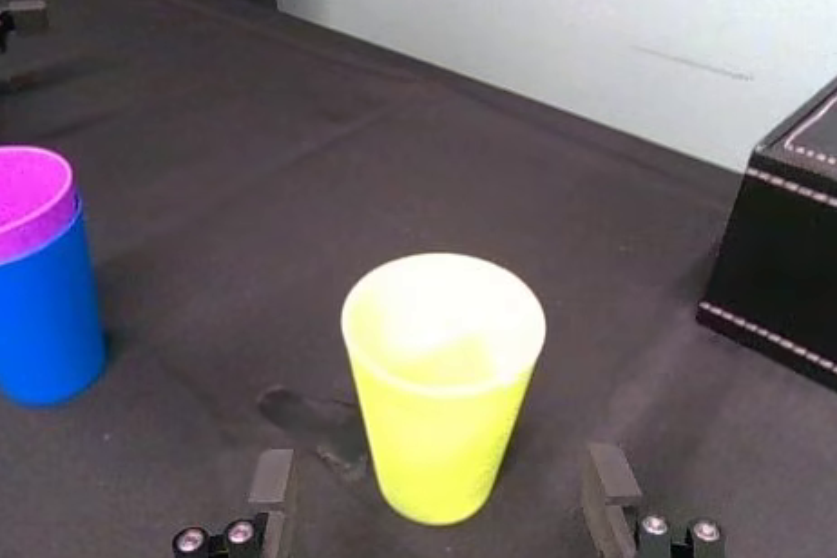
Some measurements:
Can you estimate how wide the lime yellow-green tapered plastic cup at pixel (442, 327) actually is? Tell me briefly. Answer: About 0.056 m across.
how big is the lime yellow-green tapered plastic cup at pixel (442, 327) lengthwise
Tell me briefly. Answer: 0.091 m end to end.
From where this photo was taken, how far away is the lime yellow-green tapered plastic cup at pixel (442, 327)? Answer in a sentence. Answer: I'd estimate 0.253 m.
